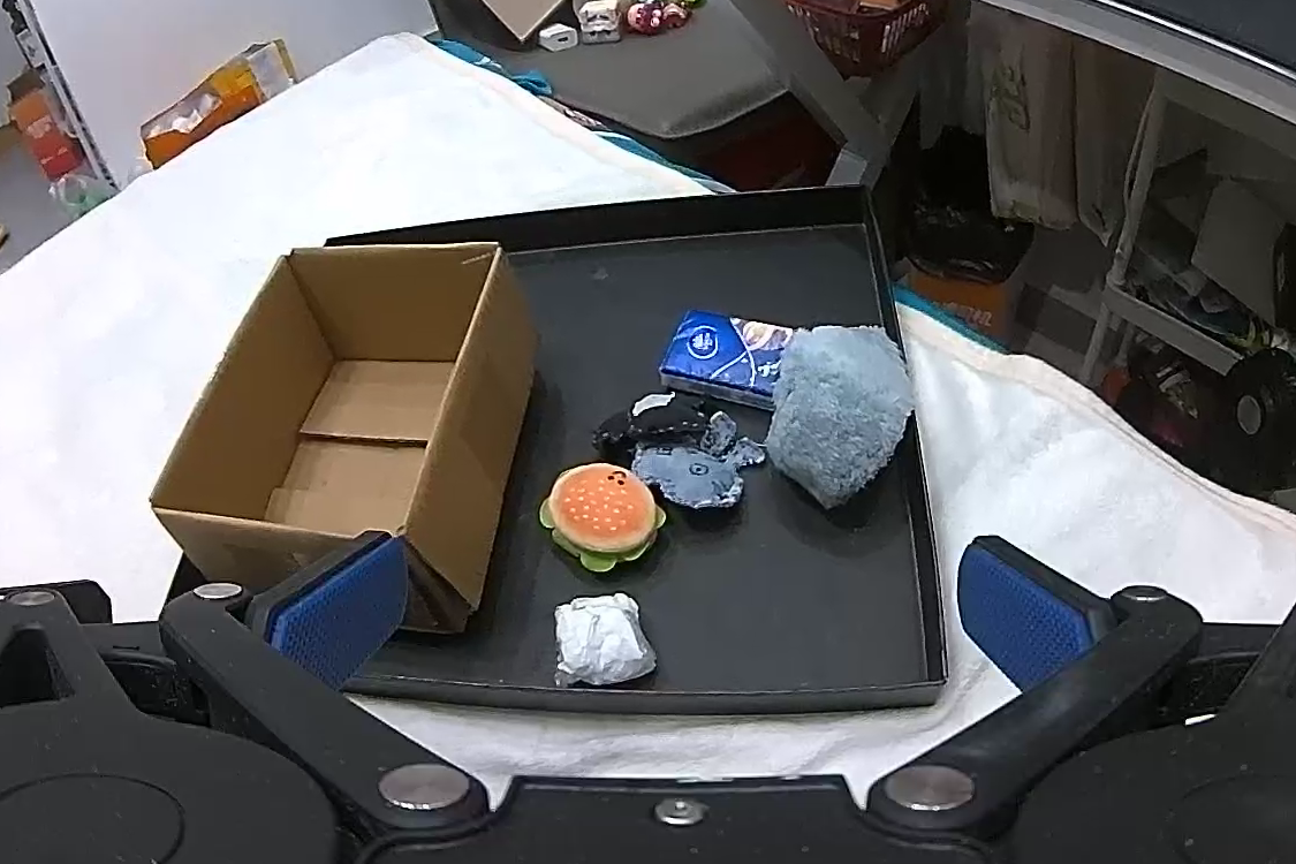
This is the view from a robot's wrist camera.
1. To place the fluffy grey-blue plush at pixel [844, 391] at the cardboard box at pixel [365, 396], which direction across the image would it travel, left or right?
left
2. The cardboard box at pixel [365, 396] is where the blue tissue pack at pixel [717, 355] has to end up. Which way does it move, left or right?
left
3. If you use the black tray at pixel [774, 605] as a reference, is the cardboard box at pixel [365, 396] on the left or the right in the photo?
left
4. Check this for me: is the fluffy grey-blue plush at pixel [844, 391] narrower than 0.05 m? (Y/N)
N
5. Given the fluffy grey-blue plush at pixel [844, 391], is the black tray at pixel [774, 605] down or up from it in the picture?
down
